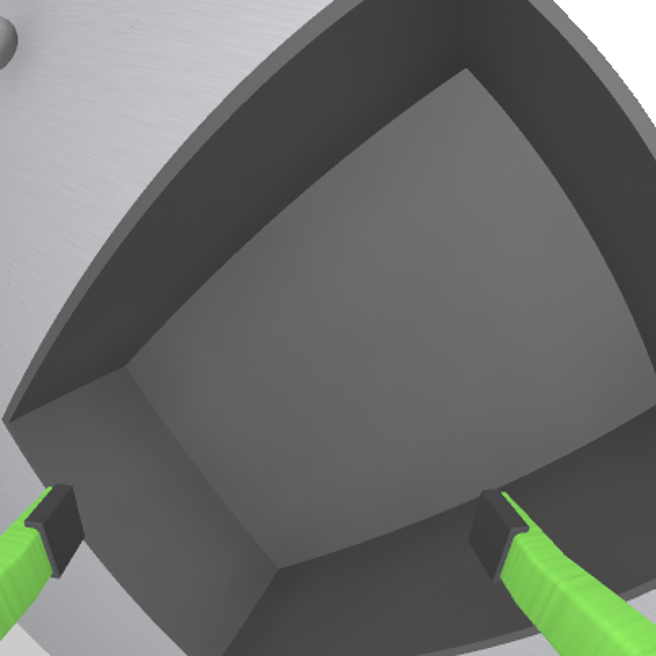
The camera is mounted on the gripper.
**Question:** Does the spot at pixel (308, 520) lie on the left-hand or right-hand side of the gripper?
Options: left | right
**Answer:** right

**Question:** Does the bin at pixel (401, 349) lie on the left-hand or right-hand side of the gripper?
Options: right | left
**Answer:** right

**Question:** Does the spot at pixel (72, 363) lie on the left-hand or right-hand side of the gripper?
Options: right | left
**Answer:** left

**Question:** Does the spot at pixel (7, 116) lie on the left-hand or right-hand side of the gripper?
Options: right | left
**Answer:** left

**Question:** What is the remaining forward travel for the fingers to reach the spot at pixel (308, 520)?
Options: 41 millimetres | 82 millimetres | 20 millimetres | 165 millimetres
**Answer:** 82 millimetres

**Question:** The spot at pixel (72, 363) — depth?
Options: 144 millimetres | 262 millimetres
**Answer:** 144 millimetres

